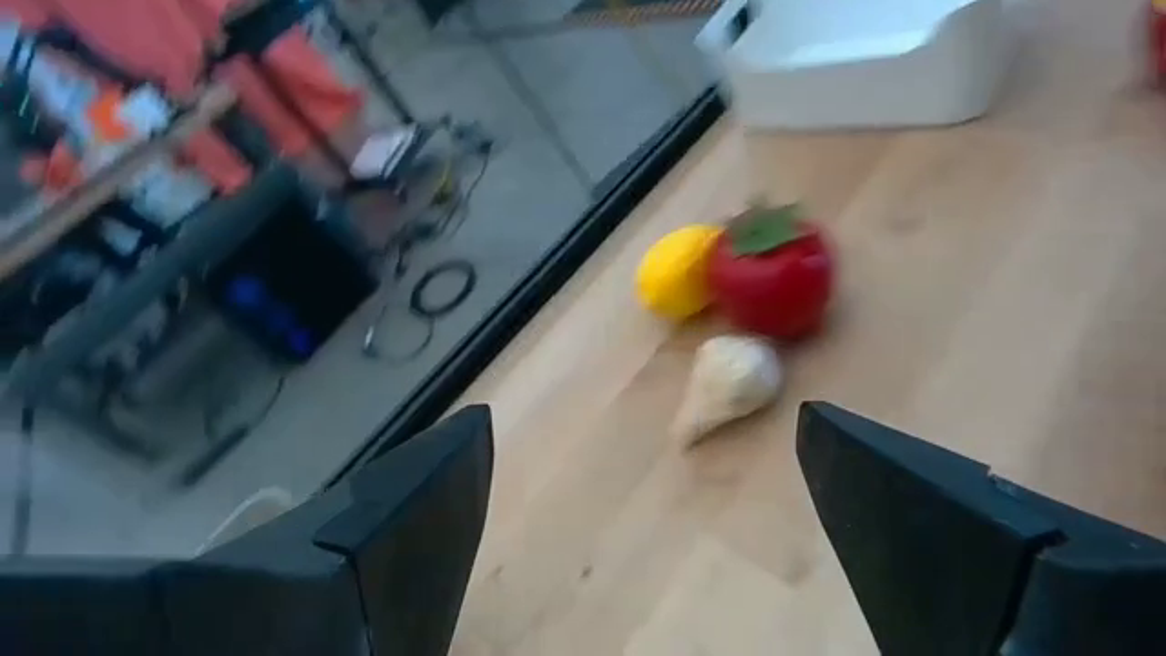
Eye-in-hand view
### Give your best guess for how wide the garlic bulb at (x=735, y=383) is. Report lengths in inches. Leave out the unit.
2.0

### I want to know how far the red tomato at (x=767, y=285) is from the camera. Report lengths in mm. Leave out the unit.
292

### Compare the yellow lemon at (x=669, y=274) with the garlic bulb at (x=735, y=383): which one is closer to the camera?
garlic bulb

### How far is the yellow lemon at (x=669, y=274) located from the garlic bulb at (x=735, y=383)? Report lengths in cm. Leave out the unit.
8.7

